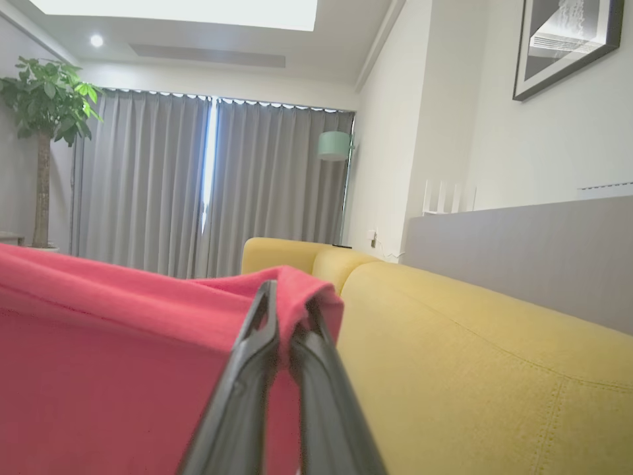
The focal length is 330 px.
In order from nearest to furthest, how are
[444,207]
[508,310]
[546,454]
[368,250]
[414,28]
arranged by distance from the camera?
[546,454]
[508,310]
[444,207]
[414,28]
[368,250]

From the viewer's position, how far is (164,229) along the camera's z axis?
3347mm

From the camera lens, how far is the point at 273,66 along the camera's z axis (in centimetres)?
324.8

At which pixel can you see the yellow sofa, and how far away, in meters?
[485,369], 0.419 meters

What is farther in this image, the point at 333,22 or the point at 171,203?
the point at 171,203

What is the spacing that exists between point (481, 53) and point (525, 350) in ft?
5.50

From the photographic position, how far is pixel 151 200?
3.33m

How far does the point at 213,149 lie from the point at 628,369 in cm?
351.4

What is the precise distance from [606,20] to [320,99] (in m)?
2.72

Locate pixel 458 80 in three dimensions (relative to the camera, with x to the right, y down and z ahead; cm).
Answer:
(66.0, -73.4, 164.2)

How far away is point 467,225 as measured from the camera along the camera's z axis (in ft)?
3.62

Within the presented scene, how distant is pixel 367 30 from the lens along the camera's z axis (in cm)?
259.2

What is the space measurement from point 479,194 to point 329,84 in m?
2.43

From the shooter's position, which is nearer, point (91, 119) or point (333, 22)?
point (333, 22)

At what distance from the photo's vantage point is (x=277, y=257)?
8.471ft

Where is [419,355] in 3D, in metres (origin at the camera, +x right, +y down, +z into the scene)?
(0.179, 0.207, 0.573)

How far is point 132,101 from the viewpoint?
130.57 inches

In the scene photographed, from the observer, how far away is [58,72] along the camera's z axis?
2.56 metres
